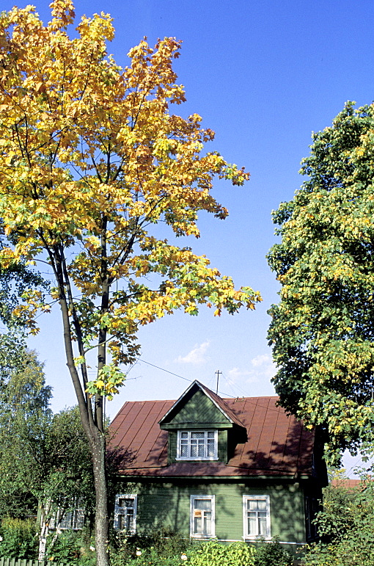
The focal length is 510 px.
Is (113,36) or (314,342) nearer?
(113,36)

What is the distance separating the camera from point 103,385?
10468 millimetres

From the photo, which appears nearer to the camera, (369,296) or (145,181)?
(145,181)

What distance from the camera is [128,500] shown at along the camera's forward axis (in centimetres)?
2382

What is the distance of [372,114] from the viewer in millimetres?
18874

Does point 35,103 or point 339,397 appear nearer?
point 35,103

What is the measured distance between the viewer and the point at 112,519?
22.8 meters

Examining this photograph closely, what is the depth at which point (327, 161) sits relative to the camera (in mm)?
20059

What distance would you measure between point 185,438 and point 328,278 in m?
11.7

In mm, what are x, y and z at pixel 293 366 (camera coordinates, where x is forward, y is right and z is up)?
(18727, 3965, -3110)

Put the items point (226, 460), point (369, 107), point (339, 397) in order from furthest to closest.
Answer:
point (226, 460) → point (369, 107) → point (339, 397)

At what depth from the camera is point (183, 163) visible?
11909 mm

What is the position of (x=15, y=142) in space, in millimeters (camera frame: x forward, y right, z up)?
(11114, -3684, 3011)

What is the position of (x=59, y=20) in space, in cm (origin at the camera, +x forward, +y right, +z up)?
(1170, -284, 587)

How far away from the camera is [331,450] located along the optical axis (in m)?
16.4

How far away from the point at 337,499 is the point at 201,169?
8.84m

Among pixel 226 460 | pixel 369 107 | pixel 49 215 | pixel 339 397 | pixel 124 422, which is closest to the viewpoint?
pixel 49 215

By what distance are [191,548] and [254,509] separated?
15.8 feet

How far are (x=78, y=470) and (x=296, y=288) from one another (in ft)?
35.1

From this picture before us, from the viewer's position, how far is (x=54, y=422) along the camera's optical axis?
19.7m

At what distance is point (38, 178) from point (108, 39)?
3.92 m

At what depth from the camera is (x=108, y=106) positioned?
11620 millimetres

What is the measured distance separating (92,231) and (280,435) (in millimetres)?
16060
